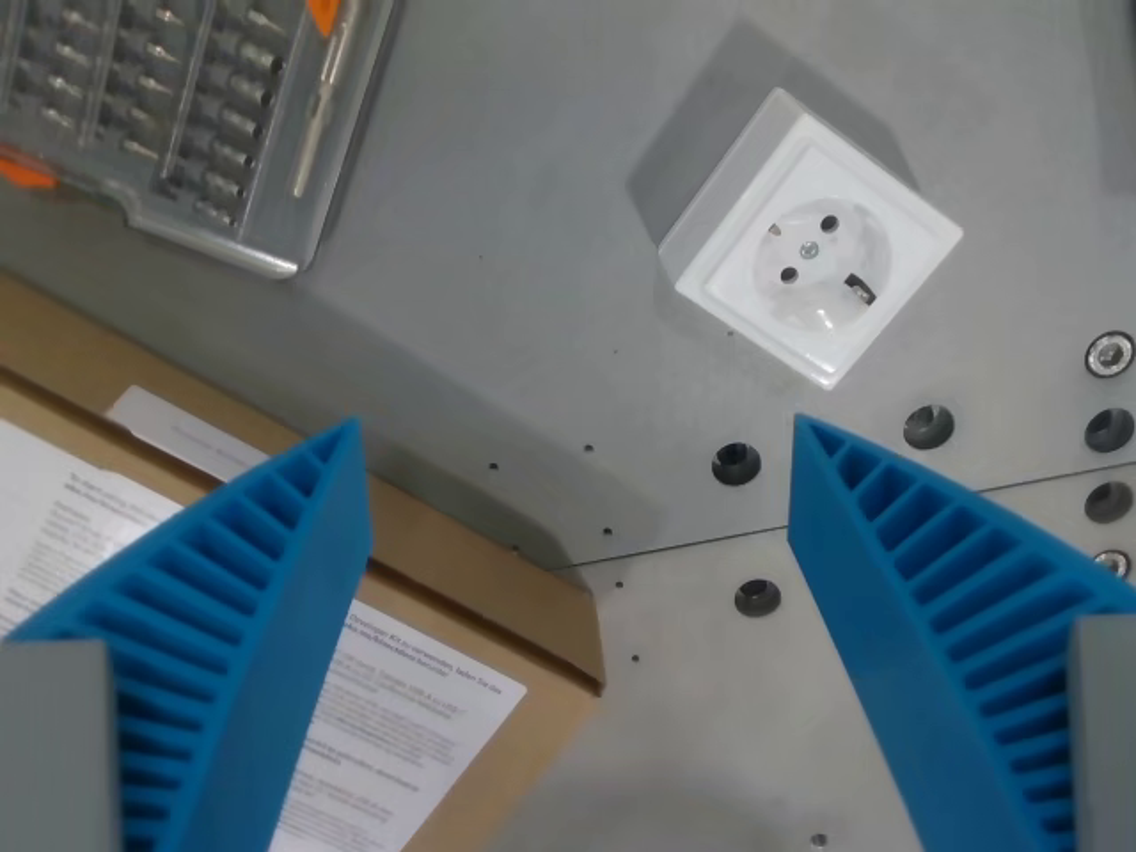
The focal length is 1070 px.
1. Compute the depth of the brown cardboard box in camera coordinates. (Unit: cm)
36.4 centimetres.
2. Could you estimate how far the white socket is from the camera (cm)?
32.7 centimetres.
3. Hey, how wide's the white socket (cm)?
7.2 centimetres.
